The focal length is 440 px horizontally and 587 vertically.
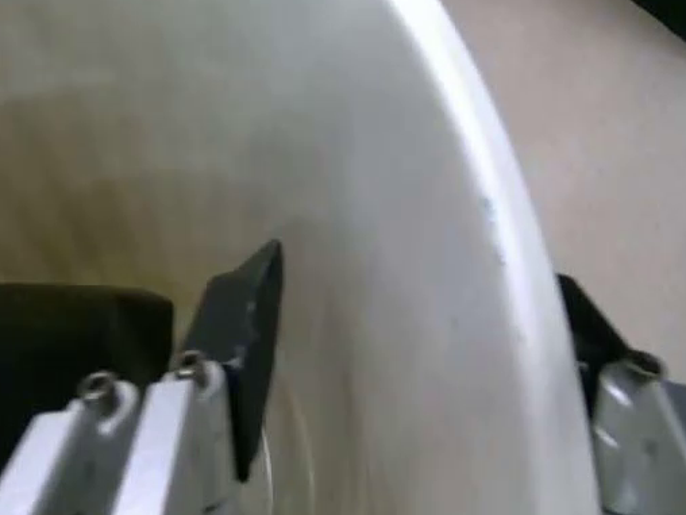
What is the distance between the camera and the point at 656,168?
20.1 cm

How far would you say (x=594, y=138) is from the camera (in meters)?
0.223

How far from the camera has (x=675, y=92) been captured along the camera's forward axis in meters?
0.183

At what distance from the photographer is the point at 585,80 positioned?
8.49 inches

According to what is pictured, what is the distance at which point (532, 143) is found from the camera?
0.840ft

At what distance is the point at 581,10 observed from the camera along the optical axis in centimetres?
20.6

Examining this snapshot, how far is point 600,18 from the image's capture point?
0.200 m
